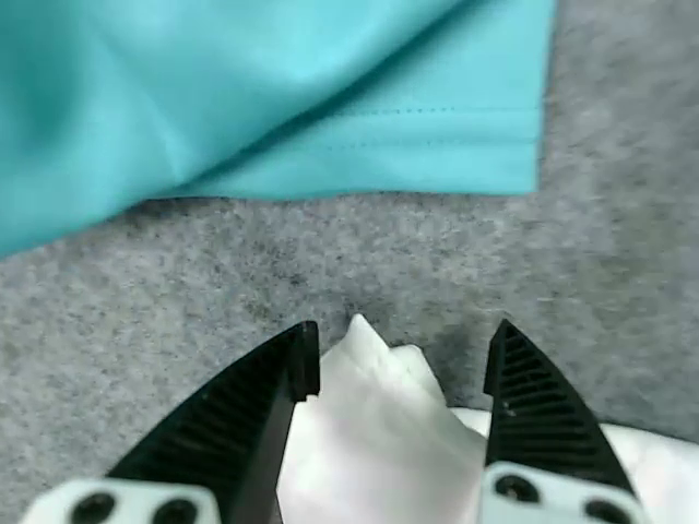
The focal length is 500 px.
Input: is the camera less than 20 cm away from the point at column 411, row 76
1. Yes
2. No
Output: 1
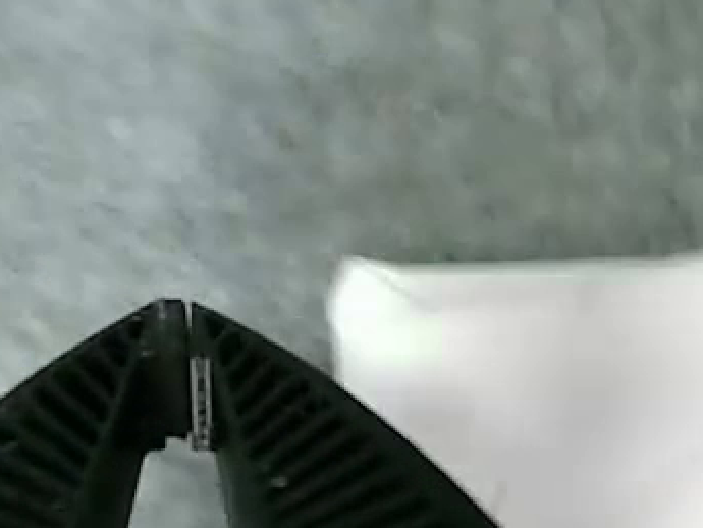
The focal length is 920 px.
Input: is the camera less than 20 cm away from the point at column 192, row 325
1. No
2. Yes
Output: 2
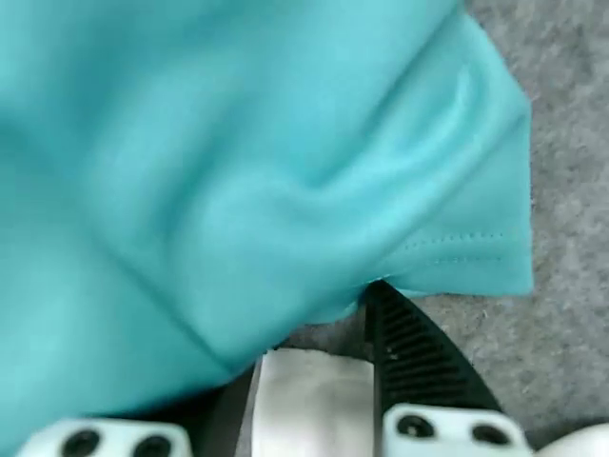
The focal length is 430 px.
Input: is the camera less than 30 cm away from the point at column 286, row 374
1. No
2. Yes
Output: 2
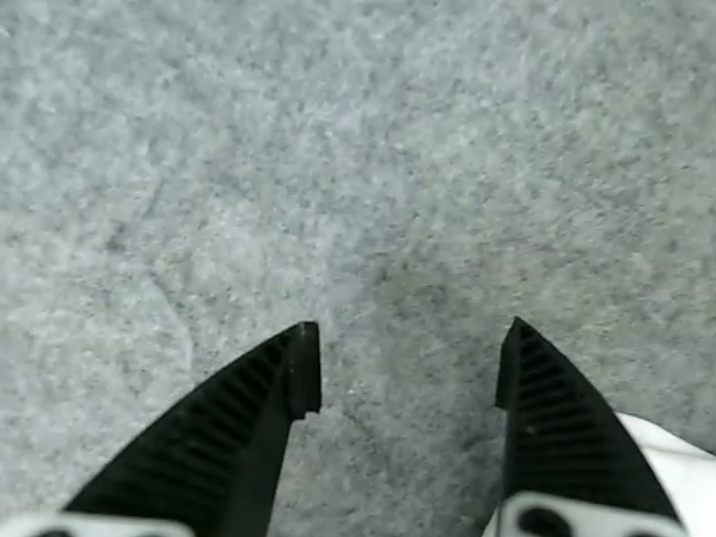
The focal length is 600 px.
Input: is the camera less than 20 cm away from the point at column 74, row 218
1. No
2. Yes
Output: 2
